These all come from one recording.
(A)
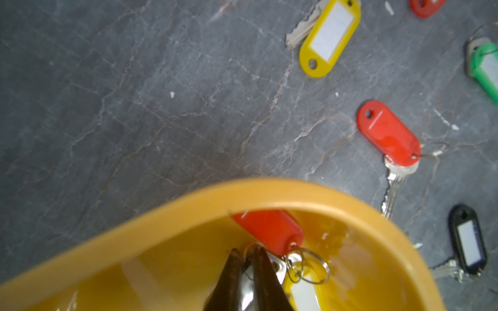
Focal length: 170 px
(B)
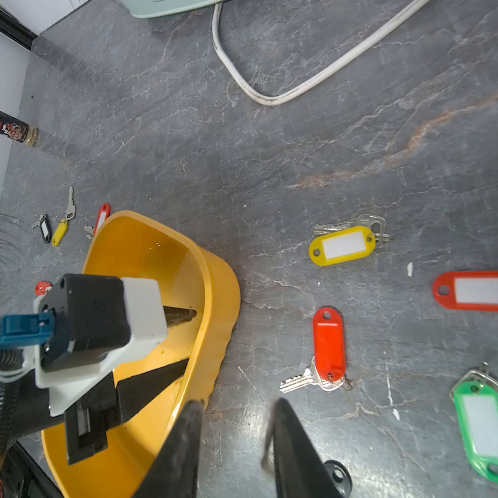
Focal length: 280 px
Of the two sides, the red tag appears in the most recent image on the right.
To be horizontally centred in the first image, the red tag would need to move left.
